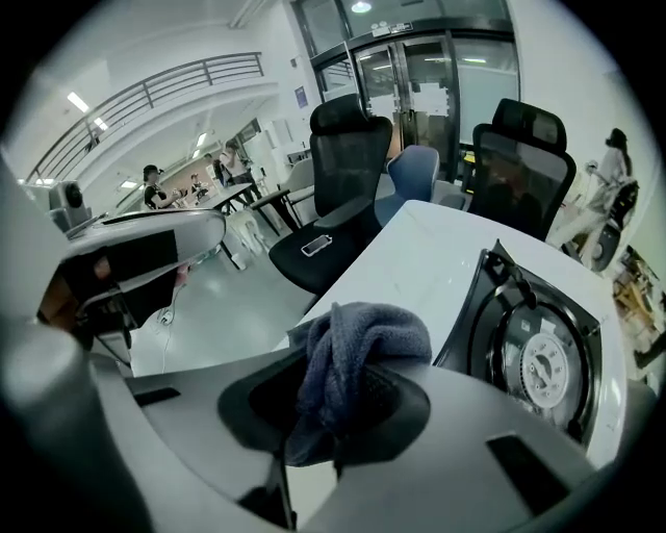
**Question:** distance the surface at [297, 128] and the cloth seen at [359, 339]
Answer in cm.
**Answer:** 442.6 cm

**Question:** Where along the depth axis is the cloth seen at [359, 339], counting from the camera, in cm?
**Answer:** 8.0 cm

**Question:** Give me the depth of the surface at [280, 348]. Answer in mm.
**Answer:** 210 mm

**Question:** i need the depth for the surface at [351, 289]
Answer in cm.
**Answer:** 25.8 cm

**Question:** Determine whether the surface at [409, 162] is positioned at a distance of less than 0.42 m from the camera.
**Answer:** no

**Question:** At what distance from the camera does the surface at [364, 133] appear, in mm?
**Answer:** 554 mm

